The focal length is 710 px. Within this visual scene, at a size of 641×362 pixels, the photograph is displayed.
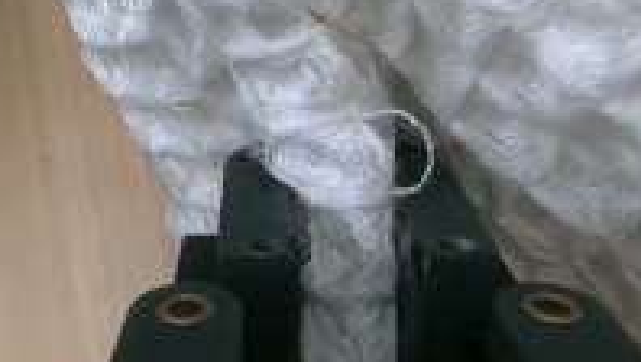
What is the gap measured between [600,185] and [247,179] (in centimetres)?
4.2

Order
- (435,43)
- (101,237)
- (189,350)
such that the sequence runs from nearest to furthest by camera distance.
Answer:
(189,350)
(435,43)
(101,237)

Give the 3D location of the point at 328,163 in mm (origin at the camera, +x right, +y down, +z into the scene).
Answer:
(1, -2, 88)

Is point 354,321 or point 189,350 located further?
point 354,321

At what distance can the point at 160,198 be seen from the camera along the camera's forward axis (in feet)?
0.711

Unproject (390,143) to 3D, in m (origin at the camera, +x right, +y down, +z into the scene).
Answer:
(0.009, -0.005, 0.090)

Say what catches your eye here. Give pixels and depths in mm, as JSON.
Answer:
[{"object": "white waffle-textured cloth", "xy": [493, 66], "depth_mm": 83}]

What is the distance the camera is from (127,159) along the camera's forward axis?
0.742 feet

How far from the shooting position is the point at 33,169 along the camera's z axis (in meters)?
0.236

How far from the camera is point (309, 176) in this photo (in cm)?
8.9

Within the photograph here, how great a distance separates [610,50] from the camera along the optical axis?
0.077 meters

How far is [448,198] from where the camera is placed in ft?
0.290

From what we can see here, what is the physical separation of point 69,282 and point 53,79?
7.8cm

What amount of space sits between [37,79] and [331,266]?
201mm

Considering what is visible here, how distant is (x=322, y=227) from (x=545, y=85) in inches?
1.21

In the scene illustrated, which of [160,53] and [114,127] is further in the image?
[114,127]

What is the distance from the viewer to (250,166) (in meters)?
0.095

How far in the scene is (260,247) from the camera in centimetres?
8.0
